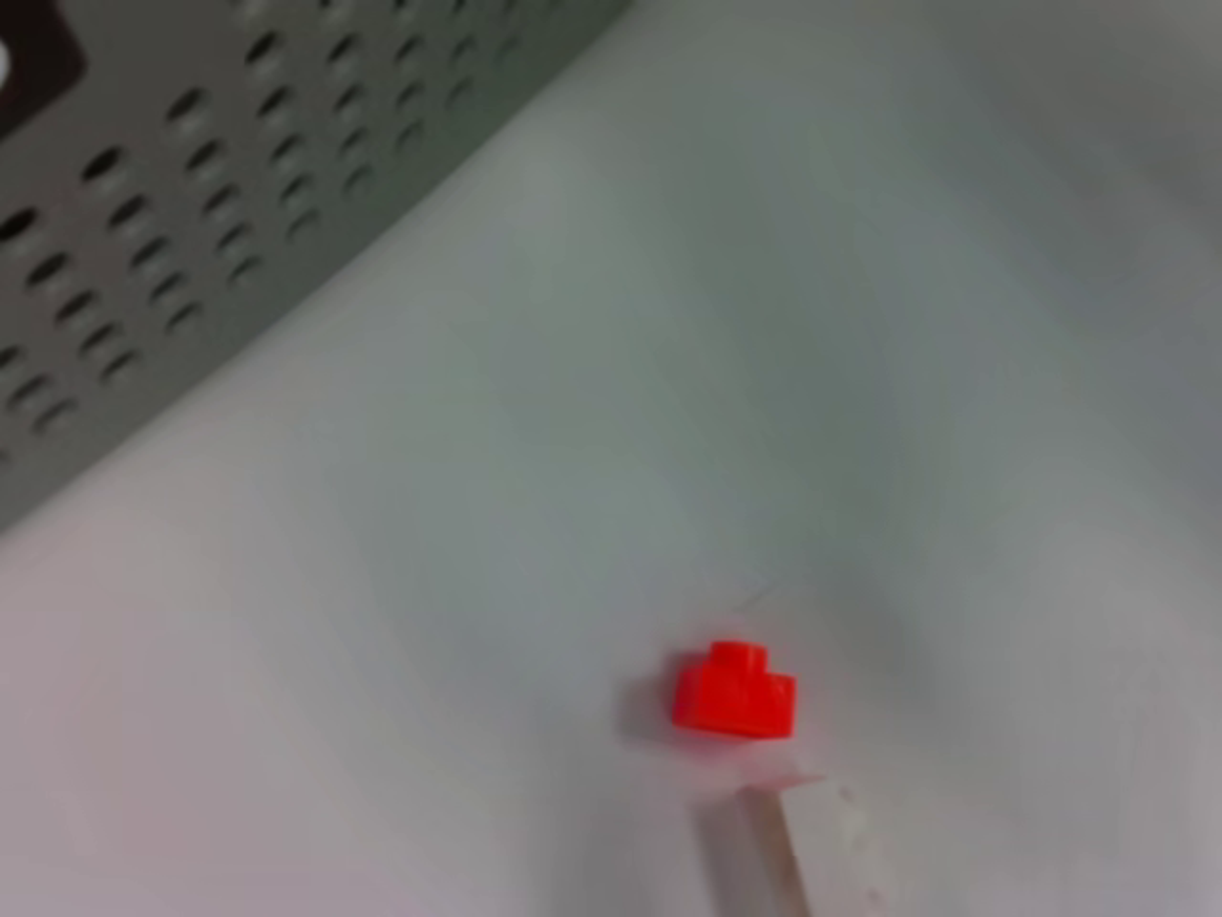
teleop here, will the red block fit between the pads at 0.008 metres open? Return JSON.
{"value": false}

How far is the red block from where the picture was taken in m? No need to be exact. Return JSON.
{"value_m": 0.18}

